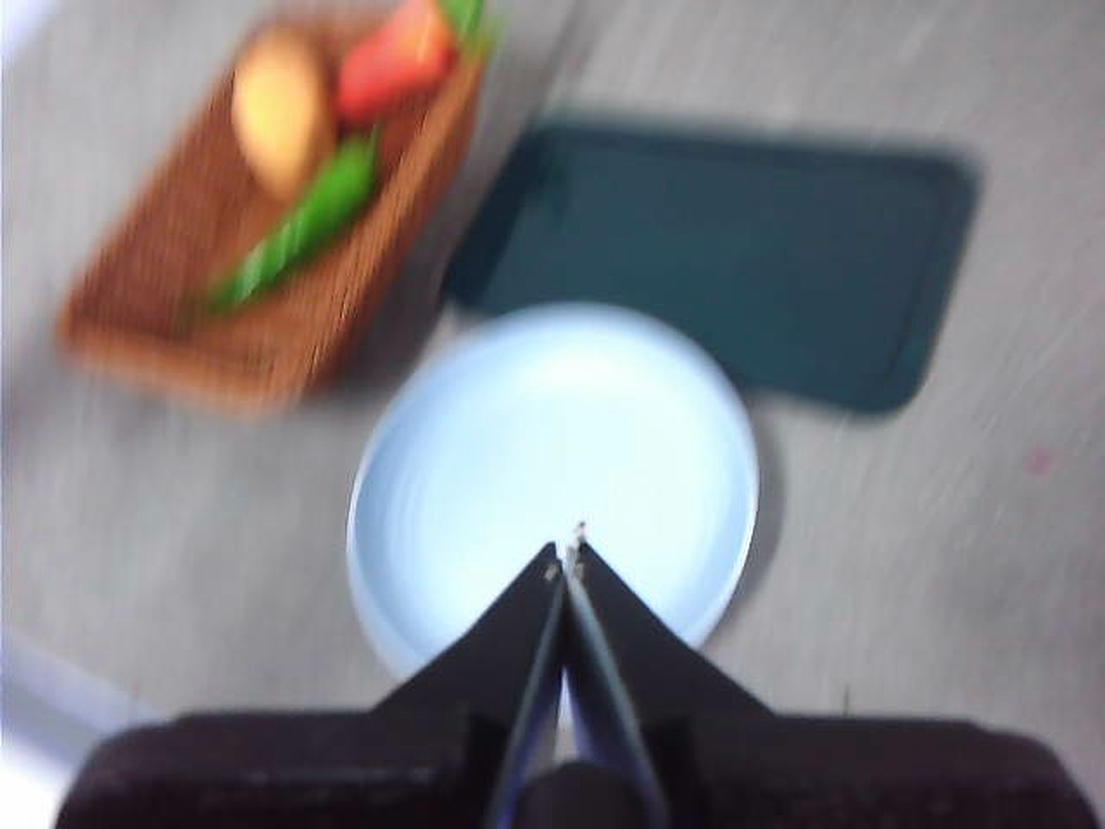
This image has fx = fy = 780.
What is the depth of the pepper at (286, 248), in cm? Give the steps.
Physical size ≈ 14.2 cm
Edges: (228, 312), (377, 149)
Apparent size = √((377 − 228)² + (312 − 149)²) = 221 px
Distance from the camera = focal length × physical size / apparent size = 780 × 14.2 / 221 = 50.1 cm
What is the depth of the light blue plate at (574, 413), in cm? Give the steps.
Physical size ≈ 20.3 cm
Edges: (351, 504), (755, 461)
Apparent size = √((755 − 351)² + (504 − 461)²) = 406 px
Distance from the camera = focal length × physical size / apparent size = 780 × 20.3 / 406 = 39.0 cm
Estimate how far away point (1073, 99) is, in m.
0.404
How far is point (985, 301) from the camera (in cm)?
37.1
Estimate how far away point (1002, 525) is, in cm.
32.7
